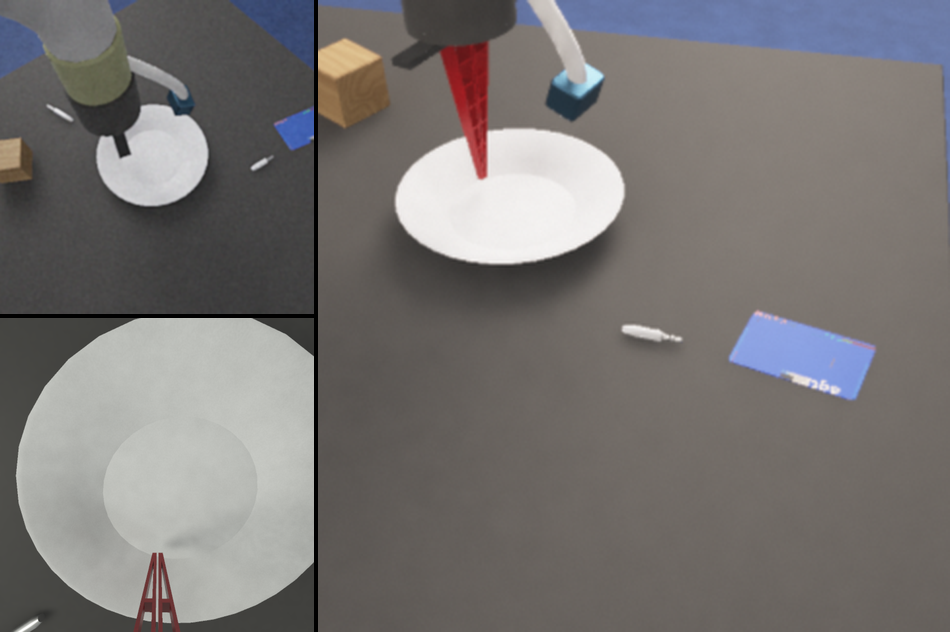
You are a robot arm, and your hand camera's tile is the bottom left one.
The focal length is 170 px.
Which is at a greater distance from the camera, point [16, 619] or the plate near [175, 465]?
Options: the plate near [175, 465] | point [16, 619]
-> point [16, 619]
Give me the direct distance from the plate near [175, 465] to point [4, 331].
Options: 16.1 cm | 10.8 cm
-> 10.8 cm
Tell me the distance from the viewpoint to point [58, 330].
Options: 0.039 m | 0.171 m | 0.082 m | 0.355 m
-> 0.082 m
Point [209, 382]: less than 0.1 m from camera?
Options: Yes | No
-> Yes
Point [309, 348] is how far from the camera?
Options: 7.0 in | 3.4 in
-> 3.4 in
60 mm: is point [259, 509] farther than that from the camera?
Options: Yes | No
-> Yes
